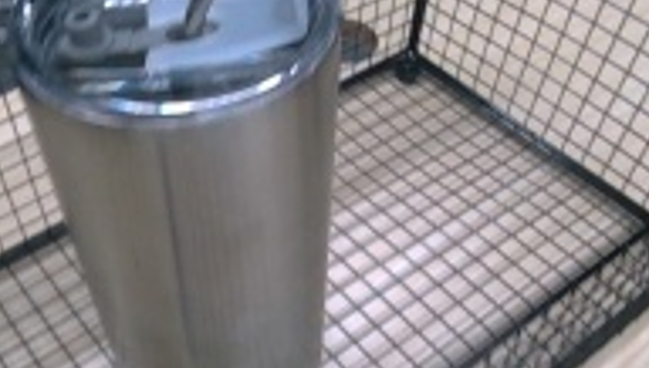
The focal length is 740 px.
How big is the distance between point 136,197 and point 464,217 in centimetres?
23.5

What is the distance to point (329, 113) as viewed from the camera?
0.650 feet

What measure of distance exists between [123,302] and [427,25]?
1.102 feet

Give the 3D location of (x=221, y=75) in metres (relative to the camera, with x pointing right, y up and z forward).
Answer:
(-0.025, 0.026, 0.178)

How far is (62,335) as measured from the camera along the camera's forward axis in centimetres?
31.8

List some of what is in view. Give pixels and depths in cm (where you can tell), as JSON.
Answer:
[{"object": "steel tumbler", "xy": [190, 214], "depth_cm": 18.6}, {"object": "black wire basket", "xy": [623, 45]}]

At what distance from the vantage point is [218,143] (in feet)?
0.566

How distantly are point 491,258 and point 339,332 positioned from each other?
0.088 metres

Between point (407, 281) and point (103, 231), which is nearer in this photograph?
point (103, 231)

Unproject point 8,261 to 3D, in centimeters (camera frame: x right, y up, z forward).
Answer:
(-15.4, -3.7, 34.3)

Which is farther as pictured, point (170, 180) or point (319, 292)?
point (319, 292)

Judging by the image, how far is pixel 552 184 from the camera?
40.6 centimetres

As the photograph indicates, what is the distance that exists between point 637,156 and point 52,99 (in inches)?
13.64

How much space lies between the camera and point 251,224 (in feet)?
0.644

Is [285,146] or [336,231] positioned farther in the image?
[336,231]

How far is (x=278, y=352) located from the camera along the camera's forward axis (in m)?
0.251

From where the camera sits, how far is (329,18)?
188mm

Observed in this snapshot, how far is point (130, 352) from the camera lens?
24.6 cm
